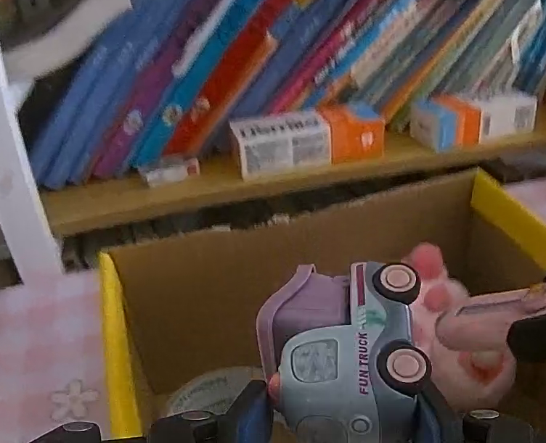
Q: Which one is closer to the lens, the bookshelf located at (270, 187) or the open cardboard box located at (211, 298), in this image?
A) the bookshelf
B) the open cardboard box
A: B
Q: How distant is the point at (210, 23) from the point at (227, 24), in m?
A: 0.016 metres
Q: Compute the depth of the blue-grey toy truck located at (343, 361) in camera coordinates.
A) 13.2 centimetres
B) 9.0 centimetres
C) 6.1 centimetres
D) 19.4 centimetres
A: A
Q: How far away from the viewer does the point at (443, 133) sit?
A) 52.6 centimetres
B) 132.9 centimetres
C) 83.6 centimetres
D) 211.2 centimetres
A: A
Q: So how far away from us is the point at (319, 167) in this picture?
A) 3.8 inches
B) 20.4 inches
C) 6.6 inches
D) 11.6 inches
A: B
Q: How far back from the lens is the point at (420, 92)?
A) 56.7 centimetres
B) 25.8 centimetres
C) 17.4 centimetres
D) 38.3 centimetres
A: A
